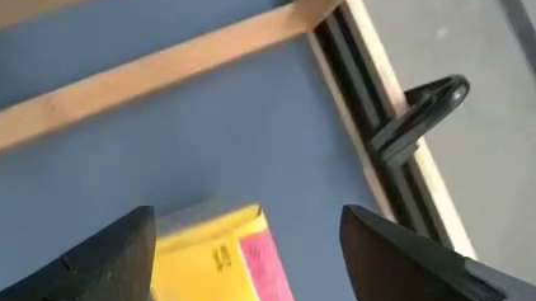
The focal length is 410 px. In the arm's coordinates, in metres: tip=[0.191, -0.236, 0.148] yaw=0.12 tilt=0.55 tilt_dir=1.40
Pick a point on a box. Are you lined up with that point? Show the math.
Box: pixel (219, 285)
Spot straight below the gripper: (191, 227)
Offset right in the image ≈ -0.003 m
Offset up in the image ≈ -0.019 m
Image right, in the arm's axes = (cos(yaw), sin(yaw)) = (cos(0.12), sin(0.12)) = (0.993, 0.120)
Image up, in the arm's axes = (-sin(yaw), cos(yaw)) = (-0.120, 0.993)
Move = offset right × image right + offset up × image up = -0.003 × (0.993, 0.120) + (-0.019) × (-0.120, 0.993) = (-0.001, -0.019) m
Target = tip + move = (0.191, -0.236) + (-0.001, -0.019) = (0.190, -0.255) m
Distance to move = √((-0.001)² + (-0.019)²) = 0.019 m
Lined up (within 0.02 m)? 0.019 < 0.02, so yes
